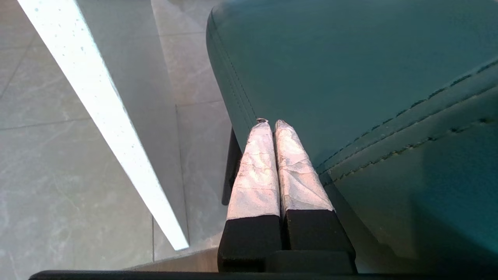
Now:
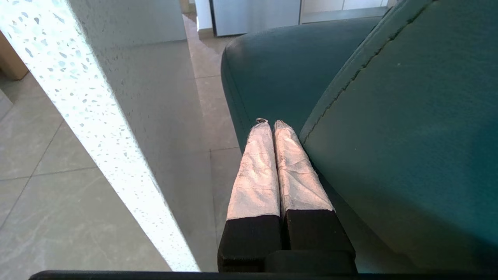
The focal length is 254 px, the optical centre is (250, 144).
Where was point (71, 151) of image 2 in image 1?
[26, 107]
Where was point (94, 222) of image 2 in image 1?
[58, 174]
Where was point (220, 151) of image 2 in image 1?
[186, 106]
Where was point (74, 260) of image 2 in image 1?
[40, 209]
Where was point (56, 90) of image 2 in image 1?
out of view
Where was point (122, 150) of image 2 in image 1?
[80, 43]
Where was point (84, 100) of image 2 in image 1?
out of view
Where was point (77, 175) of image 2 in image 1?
[35, 130]
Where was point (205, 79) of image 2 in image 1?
[170, 36]
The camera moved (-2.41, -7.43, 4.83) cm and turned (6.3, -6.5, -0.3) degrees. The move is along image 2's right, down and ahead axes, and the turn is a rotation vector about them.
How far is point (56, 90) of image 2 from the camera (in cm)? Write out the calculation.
In image 1: out of view, so can't triangulate
Estimated depth ≈ 16.2 cm
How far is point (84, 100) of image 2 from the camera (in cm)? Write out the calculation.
In image 1: out of view, so can't triangulate
Estimated depth ≈ 17.2 cm
